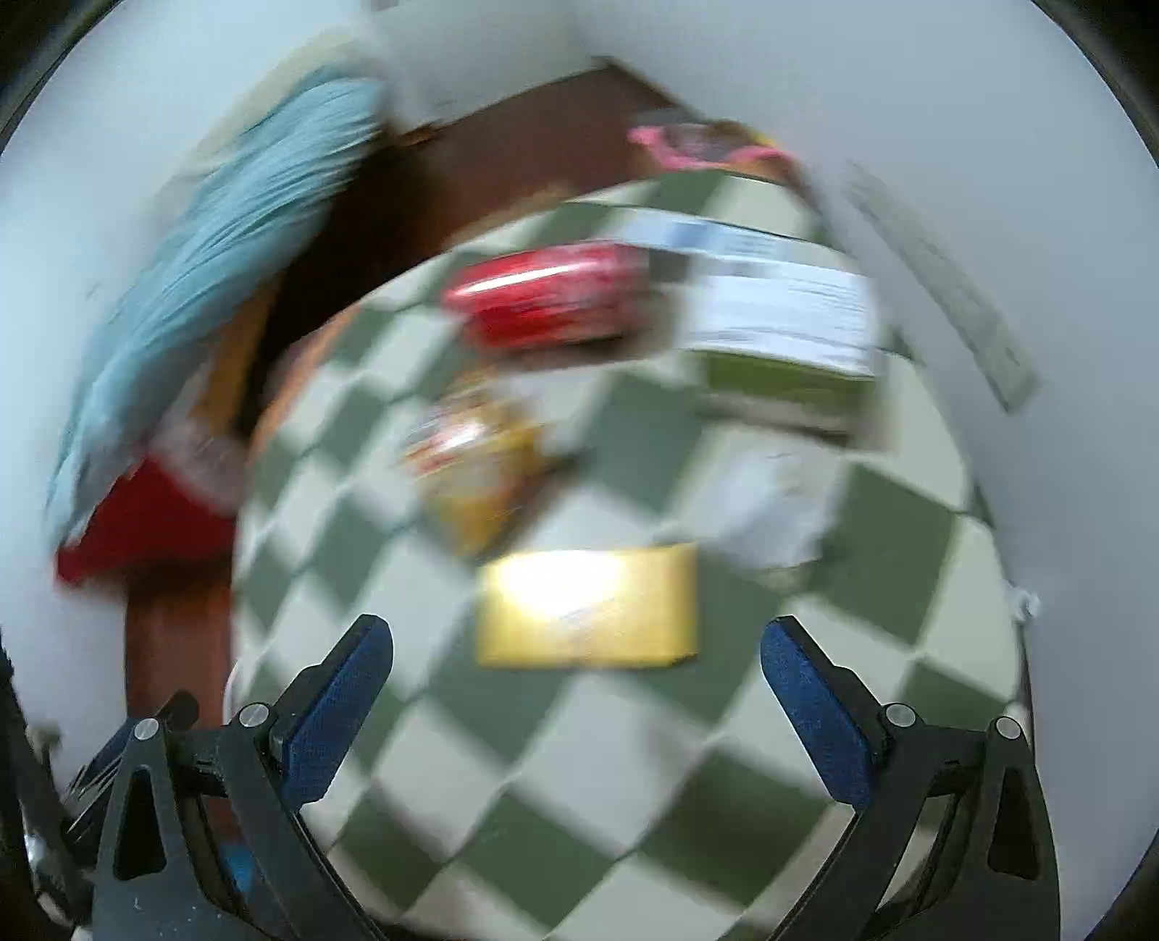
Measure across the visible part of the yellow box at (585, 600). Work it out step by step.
Actual size ≈ 5.8 cm
Opposite edges: (583, 550), (589, 668)
Size in the image = √((589 - 583)² + (668 - 550)²) = 118 px
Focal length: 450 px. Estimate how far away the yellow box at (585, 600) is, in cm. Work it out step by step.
Distance from the camera = focal length · actual size / size in the image = 450 · 5.8 / 118 = 22.1 cm
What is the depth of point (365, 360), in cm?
35.6
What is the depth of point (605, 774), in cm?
18.8
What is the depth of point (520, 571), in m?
0.225
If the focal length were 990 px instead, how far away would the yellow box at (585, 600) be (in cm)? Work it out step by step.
Distance from the camera = focal length · actual size / size in the image = 990 · 5.8 / 118 = 48.7 cm
